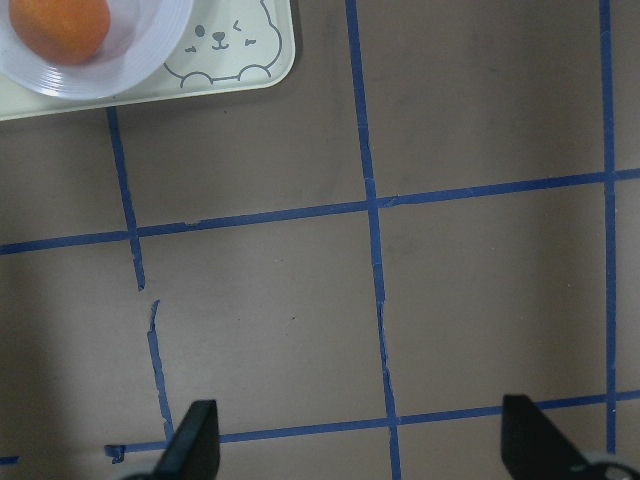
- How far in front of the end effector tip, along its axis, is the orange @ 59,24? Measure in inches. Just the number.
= 9.8
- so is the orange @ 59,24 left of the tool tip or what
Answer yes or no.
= yes
